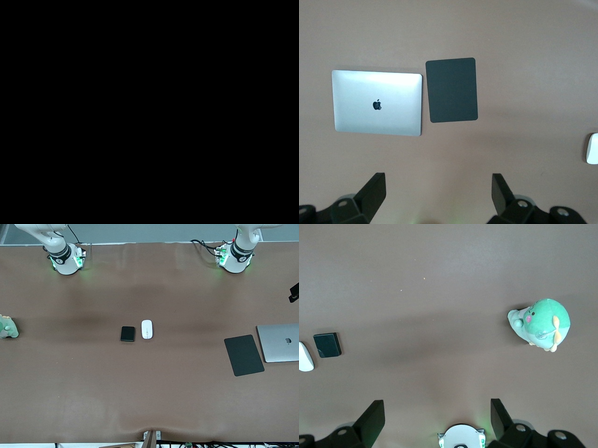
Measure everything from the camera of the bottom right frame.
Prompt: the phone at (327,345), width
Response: Something like 7.8 cm.

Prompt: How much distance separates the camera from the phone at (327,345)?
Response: Somewhere near 61.1 cm.

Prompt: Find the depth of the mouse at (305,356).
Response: Its depth is about 62.7 cm.

